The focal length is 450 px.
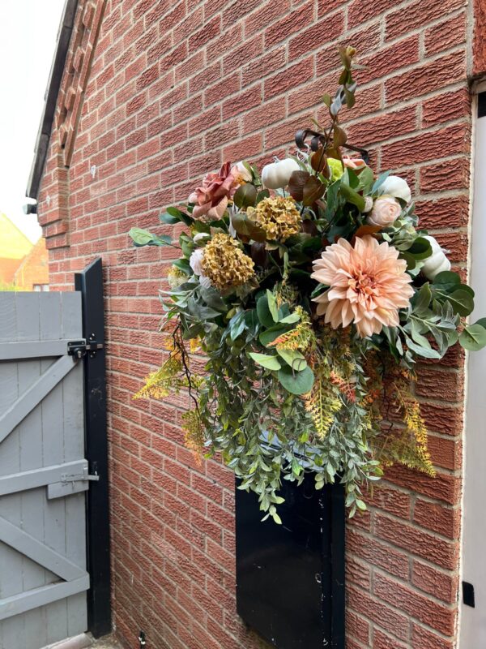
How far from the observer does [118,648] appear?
2.68 metres

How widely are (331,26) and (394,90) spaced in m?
0.33

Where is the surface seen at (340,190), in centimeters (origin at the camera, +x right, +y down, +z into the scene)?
(17, -24, 80)

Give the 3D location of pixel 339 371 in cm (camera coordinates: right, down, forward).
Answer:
(18, 9, 84)

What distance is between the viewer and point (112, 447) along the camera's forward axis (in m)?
2.76

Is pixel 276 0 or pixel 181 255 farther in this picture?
pixel 181 255

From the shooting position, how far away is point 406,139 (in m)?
1.12

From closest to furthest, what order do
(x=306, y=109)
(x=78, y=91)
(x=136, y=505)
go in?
(x=306, y=109), (x=136, y=505), (x=78, y=91)

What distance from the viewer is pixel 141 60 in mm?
2293

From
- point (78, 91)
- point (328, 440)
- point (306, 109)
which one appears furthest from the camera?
point (78, 91)

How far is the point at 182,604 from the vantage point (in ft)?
6.94

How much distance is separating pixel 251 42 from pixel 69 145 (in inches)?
78.6

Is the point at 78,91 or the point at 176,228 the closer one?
the point at 176,228

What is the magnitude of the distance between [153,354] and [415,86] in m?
1.64

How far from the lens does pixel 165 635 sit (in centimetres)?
225

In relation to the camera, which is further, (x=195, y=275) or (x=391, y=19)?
(x=391, y=19)

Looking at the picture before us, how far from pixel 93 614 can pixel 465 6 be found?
3.34m

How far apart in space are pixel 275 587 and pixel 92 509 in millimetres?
1691

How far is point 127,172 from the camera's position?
8.11 feet

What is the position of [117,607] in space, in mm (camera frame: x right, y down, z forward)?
(-757, 1708, 2740)

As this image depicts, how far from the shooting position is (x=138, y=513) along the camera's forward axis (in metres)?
2.50

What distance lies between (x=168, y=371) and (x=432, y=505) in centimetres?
71

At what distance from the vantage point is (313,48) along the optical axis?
1356mm
